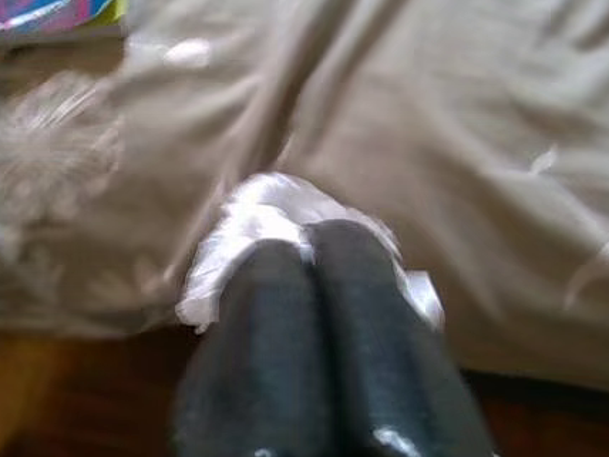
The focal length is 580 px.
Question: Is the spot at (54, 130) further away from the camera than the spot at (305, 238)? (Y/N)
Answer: Y

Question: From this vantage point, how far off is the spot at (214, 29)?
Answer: About 292 mm from the camera.

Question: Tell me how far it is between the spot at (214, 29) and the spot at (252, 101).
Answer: My estimate is 43 mm.

